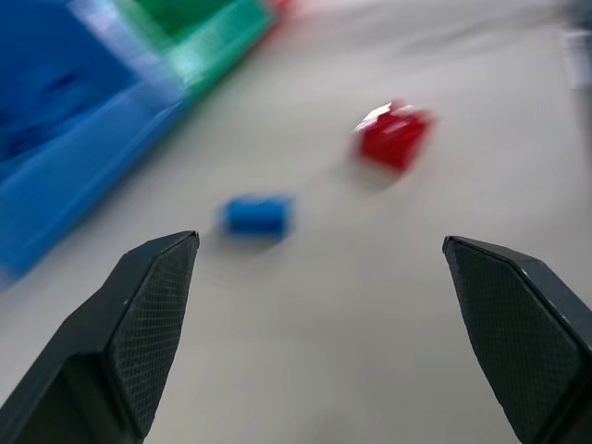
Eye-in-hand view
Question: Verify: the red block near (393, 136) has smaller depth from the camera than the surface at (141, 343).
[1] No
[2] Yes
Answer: [1] No

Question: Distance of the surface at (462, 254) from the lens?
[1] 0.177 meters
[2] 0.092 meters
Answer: [2] 0.092 meters

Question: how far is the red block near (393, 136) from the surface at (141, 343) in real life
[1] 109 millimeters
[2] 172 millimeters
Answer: [2] 172 millimeters

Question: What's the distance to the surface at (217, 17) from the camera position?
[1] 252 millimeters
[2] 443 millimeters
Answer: [1] 252 millimeters

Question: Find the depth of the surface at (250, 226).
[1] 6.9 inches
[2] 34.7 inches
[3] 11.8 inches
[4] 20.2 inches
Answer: [1] 6.9 inches

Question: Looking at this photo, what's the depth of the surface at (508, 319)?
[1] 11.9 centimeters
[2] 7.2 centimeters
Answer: [2] 7.2 centimeters

